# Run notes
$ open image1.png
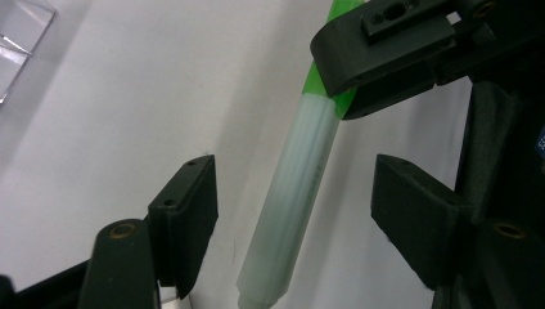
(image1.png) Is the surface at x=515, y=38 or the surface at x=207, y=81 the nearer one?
The surface at x=515, y=38

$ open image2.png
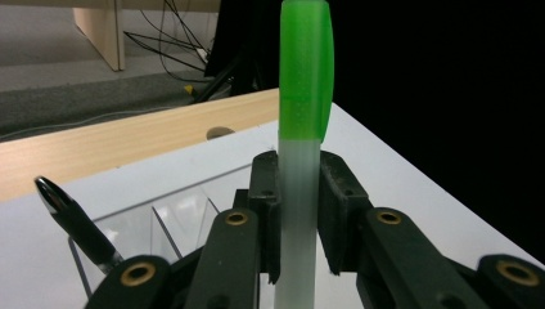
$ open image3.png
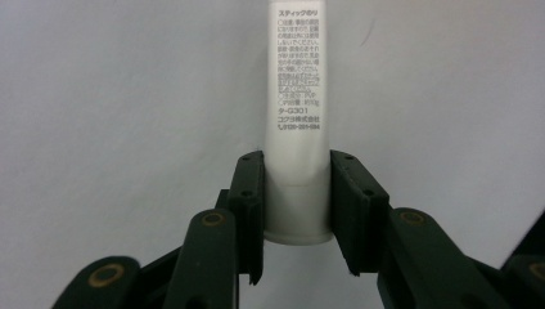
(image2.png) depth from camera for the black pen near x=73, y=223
13.1 cm

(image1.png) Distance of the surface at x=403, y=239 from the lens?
8.3 cm

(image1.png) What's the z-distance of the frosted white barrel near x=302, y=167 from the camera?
9.8 cm

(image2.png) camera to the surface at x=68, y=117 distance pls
122.2 cm

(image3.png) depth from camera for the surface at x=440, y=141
13.2 cm

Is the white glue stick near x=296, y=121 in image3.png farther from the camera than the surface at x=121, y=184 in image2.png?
No

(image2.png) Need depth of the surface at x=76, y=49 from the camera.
159.3 cm

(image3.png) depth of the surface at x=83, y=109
11.7 cm

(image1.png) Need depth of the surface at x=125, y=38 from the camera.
21.5 cm

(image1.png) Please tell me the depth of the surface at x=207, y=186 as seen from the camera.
9.1 cm

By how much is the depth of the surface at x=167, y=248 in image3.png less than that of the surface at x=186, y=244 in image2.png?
14.0 cm

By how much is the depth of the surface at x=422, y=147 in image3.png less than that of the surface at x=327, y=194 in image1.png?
5.3 cm

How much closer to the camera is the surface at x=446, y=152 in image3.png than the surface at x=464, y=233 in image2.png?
25.6 cm

